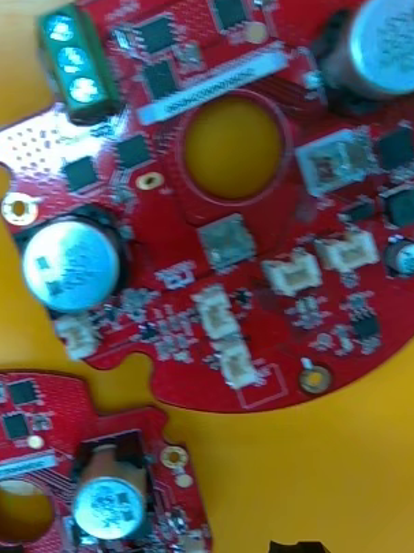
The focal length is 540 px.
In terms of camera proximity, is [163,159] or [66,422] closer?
[163,159]

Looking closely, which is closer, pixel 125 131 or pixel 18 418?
pixel 125 131

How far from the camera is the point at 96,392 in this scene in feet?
0.408

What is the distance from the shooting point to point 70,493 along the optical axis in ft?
0.421

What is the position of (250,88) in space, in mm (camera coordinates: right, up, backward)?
(8, 35, -102)

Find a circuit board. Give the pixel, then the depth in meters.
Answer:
[26, 519], 0.133 meters

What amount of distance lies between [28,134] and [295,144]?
5.1 cm

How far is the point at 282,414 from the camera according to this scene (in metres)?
0.135

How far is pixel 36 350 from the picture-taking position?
0.120 m

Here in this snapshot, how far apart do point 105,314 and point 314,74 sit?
60 mm

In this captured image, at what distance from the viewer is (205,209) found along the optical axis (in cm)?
10.5

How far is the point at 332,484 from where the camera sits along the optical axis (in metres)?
0.145

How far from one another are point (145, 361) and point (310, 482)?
59mm

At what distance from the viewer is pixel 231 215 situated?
106mm

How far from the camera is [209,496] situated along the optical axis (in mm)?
141

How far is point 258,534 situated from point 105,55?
0.128 metres

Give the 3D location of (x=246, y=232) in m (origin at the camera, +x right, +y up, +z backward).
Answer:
(0.007, 0.008, -0.105)
